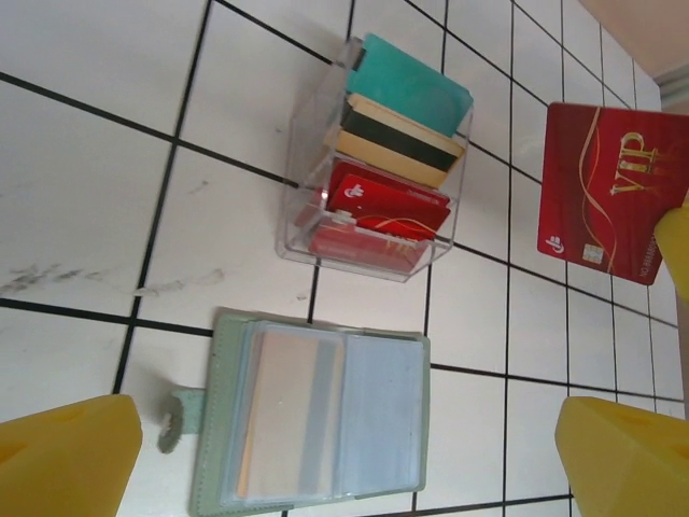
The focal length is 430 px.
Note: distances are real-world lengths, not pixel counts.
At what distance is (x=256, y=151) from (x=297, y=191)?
0.037 meters

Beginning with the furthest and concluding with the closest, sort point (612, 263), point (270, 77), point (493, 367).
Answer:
1. point (493, 367)
2. point (270, 77)
3. point (612, 263)

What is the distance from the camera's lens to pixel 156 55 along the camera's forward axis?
234 millimetres

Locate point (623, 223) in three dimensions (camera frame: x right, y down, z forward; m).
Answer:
(0.120, -0.016, 0.180)

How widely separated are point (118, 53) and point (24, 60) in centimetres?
4.3

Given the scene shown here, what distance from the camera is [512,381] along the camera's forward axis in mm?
370

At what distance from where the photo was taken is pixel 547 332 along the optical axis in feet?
1.347

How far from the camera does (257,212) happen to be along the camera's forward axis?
256 mm

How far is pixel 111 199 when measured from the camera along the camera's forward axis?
0.693ft

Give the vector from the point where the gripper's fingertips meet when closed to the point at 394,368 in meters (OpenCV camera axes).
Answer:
(0.033, 0.037, 0.189)

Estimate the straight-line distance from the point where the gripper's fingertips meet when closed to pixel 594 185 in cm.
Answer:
15.0

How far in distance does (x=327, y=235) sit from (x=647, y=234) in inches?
6.02

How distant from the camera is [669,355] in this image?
56.5 centimetres

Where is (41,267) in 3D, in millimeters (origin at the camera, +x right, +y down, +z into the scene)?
(-136, 3, 191)

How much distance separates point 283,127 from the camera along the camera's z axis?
0.899ft

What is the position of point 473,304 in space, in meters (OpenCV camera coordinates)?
(0.109, 0.036, 0.354)

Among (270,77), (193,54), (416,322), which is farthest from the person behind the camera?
(416,322)

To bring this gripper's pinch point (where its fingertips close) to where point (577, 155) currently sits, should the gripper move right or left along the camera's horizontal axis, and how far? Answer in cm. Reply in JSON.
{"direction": "right", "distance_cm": 9.6}

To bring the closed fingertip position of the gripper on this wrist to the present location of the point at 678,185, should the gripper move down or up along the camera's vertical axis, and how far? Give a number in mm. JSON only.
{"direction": "up", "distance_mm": 63}

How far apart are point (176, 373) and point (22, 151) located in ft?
0.414

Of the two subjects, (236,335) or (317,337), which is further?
(317,337)

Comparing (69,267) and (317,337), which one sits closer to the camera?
(69,267)

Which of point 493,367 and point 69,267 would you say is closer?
point 69,267

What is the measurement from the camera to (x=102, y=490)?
0.271 ft

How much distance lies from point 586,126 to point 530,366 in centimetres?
27.6

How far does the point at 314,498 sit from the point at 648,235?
0.711 feet

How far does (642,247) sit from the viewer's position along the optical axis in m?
0.181
